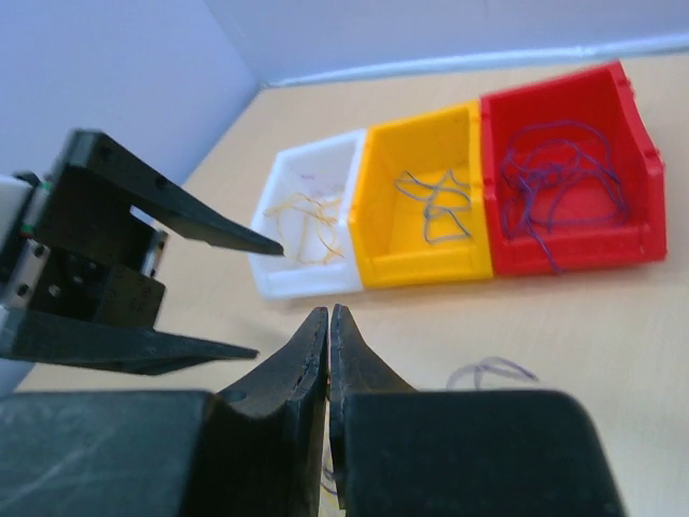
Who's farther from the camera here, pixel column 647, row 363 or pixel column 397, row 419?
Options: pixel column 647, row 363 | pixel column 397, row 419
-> pixel column 647, row 363
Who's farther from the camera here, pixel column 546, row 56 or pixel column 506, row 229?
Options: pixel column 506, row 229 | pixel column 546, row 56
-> pixel column 546, row 56
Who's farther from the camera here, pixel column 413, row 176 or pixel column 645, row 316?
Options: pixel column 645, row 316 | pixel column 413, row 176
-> pixel column 413, row 176
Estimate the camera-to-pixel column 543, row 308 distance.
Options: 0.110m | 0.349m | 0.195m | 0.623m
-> 0.349m
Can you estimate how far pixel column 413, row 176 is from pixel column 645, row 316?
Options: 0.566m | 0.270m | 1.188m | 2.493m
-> 0.270m
